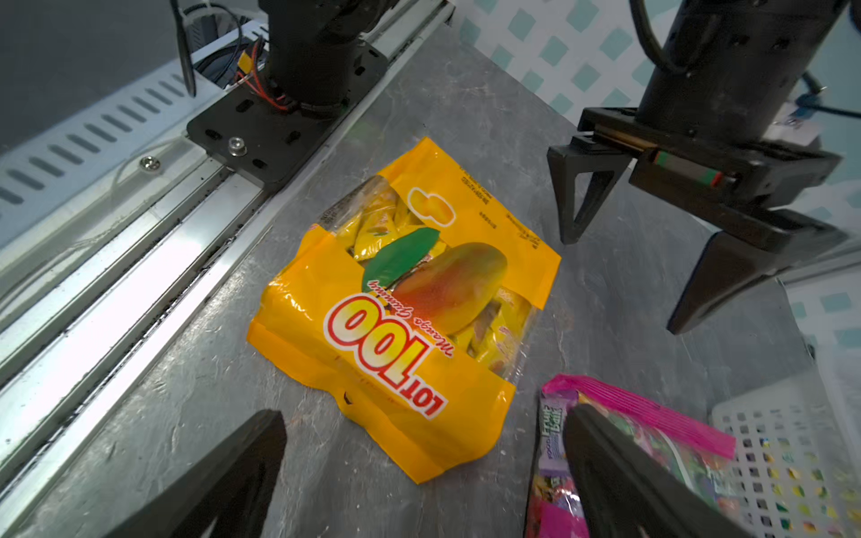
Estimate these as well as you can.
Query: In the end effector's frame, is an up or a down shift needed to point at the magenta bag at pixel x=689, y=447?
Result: Down.
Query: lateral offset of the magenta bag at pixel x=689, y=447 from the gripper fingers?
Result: Right by 21.7 cm.
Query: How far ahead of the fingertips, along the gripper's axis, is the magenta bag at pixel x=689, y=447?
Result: 9.7 cm.
